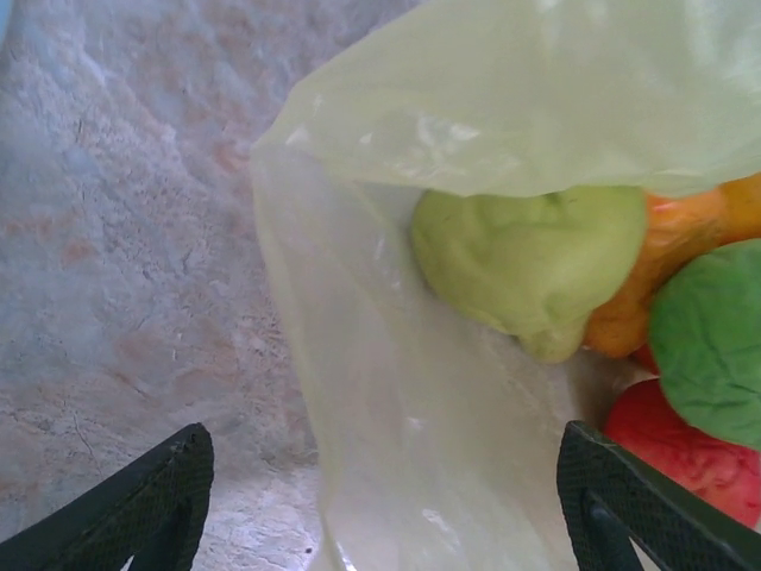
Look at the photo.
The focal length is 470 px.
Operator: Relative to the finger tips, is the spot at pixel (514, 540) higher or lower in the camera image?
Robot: The spot at pixel (514, 540) is lower in the camera image.
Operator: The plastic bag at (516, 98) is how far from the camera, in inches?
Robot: I'd estimate 3.3 in.
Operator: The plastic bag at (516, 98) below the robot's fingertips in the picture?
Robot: No.
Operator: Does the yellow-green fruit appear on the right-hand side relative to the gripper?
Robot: Yes
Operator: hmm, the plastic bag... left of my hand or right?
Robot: I'd say right.
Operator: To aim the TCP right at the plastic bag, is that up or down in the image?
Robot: Move up in the image.
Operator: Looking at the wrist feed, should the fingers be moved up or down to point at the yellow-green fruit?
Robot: Up, in the camera frame.
